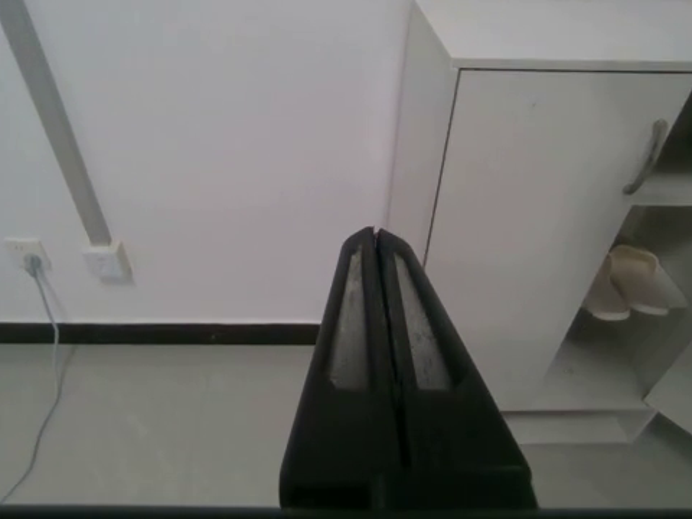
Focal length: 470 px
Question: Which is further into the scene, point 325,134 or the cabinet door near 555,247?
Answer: point 325,134

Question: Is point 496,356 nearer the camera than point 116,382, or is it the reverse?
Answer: point 496,356

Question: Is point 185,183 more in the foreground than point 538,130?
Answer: no

